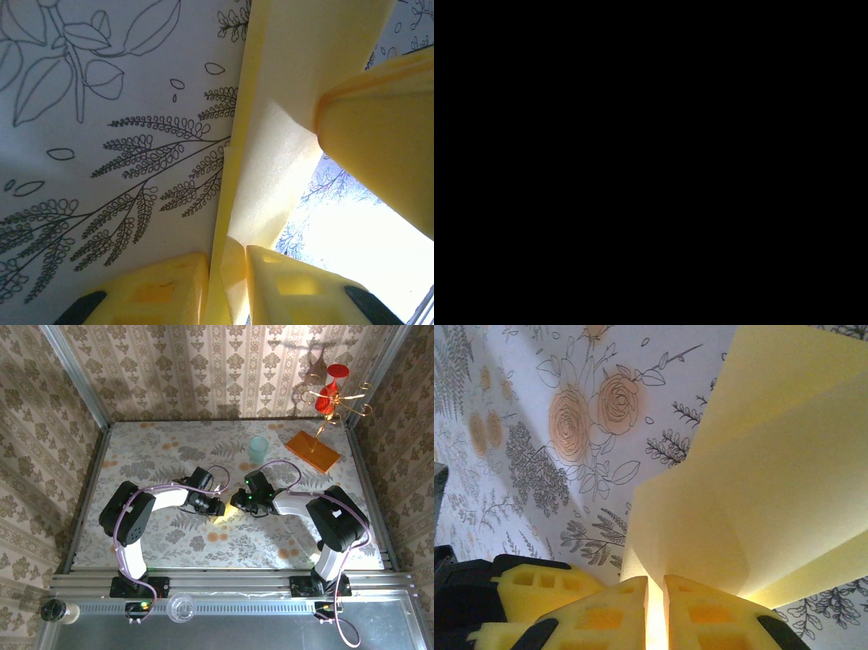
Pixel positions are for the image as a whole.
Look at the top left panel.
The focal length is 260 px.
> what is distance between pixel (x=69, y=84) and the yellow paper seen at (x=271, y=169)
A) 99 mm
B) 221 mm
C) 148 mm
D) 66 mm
D
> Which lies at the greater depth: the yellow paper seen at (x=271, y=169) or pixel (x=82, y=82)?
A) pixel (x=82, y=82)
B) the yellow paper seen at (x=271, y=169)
B
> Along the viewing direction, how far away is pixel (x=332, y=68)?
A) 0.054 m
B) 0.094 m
B
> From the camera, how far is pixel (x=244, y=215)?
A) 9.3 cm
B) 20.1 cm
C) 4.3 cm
A
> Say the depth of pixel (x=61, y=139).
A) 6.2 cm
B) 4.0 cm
A
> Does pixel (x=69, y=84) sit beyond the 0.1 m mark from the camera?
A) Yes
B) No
B
